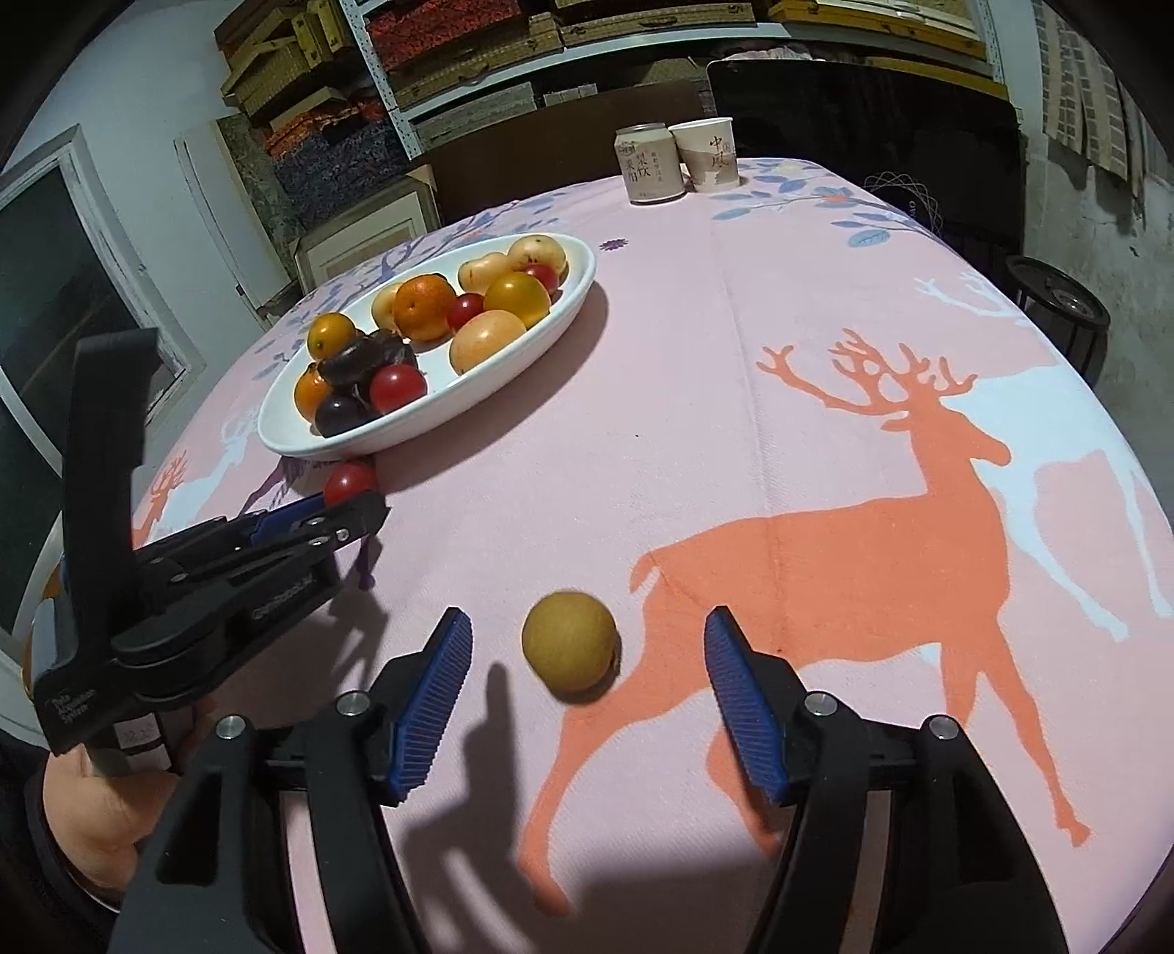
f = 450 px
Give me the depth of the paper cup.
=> Roughly 35.9 centimetres.
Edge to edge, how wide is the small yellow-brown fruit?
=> 2.7 centimetres, roughly.
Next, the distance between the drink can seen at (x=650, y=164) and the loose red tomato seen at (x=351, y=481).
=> ~42.0 centimetres
